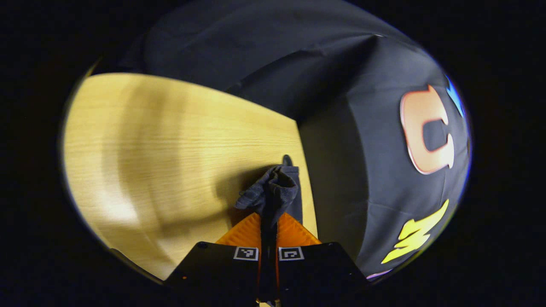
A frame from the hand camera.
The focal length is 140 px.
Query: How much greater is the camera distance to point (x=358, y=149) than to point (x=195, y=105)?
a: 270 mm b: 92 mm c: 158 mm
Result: c
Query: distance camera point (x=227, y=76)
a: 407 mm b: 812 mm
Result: a
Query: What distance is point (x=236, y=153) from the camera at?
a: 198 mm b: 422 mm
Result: a
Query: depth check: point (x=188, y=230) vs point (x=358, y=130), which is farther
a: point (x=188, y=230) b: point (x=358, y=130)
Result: b
